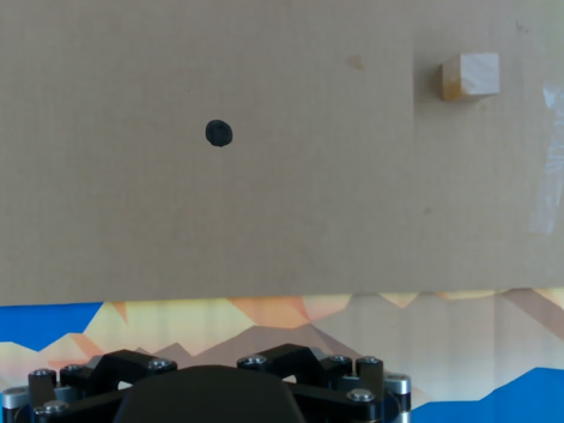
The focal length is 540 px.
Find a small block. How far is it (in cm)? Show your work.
Pixel: (471, 70)
Opposite edges: (471, 54), (471, 98)
Size in pixels = 98 − 54 = 44 px
Physical size ≈ 3.3 cm
Depth = focal length × physical size ÷ size in pixels = 540 × 3.3 ÷ 44 = 40.5 cm
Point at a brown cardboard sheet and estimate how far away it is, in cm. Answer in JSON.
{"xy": [367, 194], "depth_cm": 44.1}
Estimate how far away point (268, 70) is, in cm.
44.0
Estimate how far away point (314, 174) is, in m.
0.44
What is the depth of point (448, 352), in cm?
44.5
